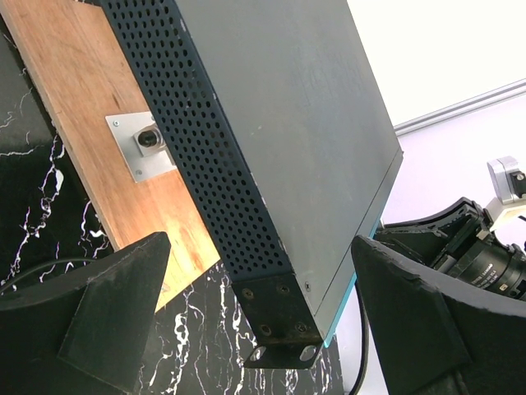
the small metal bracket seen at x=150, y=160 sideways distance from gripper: Left by 6.8 inches
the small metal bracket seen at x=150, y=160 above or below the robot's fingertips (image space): Above
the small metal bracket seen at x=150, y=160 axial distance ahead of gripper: 10.9 inches
